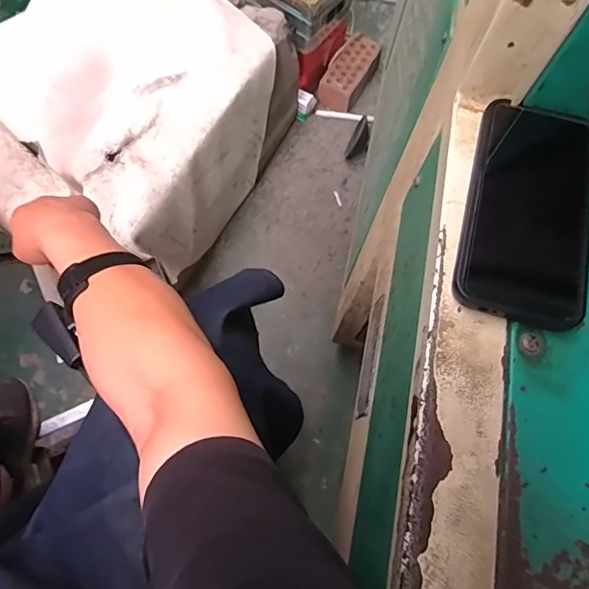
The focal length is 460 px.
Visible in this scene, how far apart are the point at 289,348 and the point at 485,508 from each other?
969 mm

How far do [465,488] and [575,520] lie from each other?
6.1cm

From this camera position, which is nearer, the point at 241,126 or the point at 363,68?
the point at 241,126

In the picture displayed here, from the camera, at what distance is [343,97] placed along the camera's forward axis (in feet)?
4.652

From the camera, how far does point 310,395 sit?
118.5 centimetres

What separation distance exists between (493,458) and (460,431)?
0.023 meters

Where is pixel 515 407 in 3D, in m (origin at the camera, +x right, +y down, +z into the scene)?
(0.134, 0.068, 0.278)

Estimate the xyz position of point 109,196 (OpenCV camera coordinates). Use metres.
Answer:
(-0.366, -0.195, 0.909)

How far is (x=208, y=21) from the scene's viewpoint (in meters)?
1.115

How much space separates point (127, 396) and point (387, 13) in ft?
5.727

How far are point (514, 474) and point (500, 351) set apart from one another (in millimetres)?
72

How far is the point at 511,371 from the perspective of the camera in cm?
28.5

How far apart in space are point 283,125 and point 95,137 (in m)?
0.576

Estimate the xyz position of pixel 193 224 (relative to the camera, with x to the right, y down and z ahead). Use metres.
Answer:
(-0.239, -0.167, 1.092)

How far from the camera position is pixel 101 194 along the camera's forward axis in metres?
0.908

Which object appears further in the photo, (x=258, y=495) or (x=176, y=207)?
(x=176, y=207)

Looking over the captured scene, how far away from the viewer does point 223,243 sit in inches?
50.04

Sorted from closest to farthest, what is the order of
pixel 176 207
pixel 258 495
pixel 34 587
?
pixel 258 495
pixel 34 587
pixel 176 207

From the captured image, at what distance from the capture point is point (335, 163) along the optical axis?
140.0 centimetres

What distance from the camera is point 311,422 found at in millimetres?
1170

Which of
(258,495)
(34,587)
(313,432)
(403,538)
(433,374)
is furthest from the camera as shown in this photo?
(313,432)

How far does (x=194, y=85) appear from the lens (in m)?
1.026

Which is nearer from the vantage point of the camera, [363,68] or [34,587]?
[34,587]
